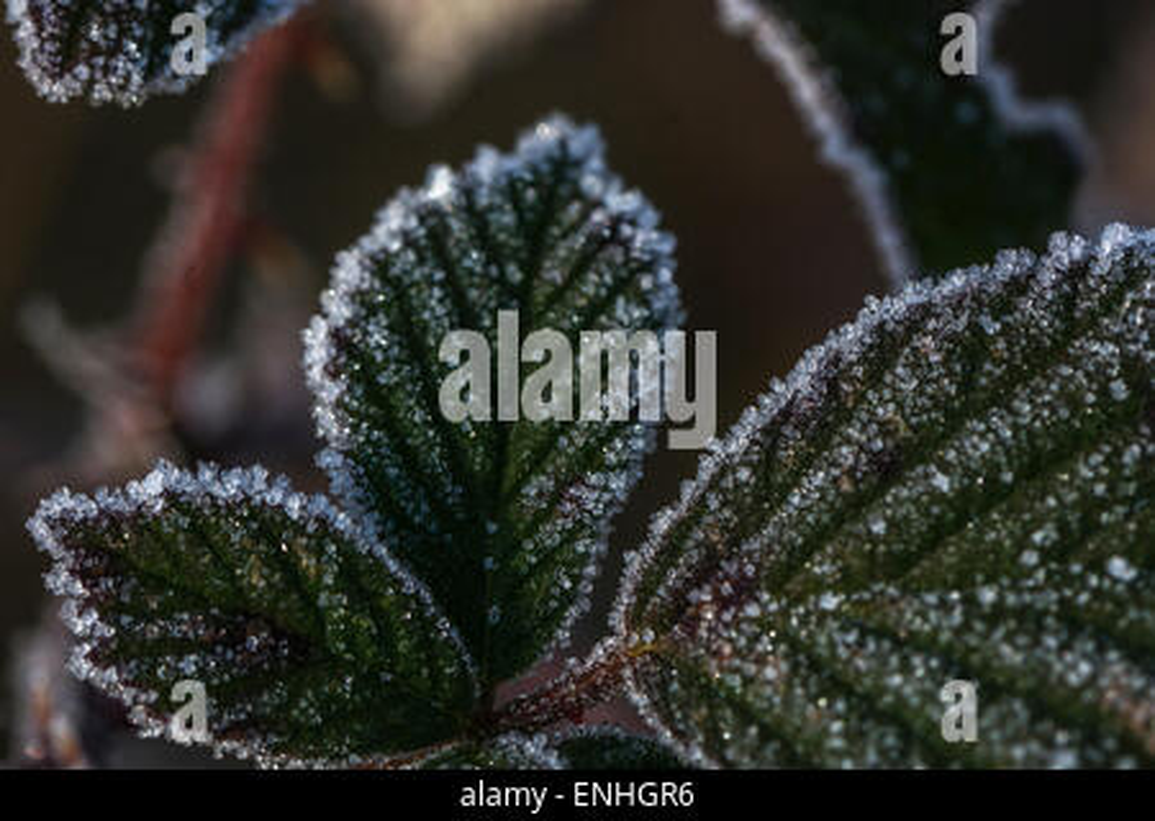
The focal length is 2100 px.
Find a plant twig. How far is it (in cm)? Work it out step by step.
Position in the image: (206, 211)
Opposite edges: (150, 386), (293, 21)
Size in pixels = √((293 - 150)² + (386 - 21)²) = 392 px
True size ≈ 3.2 cm
Depth = focal length · true size / size in pixels = 2100 · 3.2 / 392 = 17.1 cm
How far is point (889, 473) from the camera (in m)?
0.106
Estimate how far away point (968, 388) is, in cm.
10.5
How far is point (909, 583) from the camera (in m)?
0.105
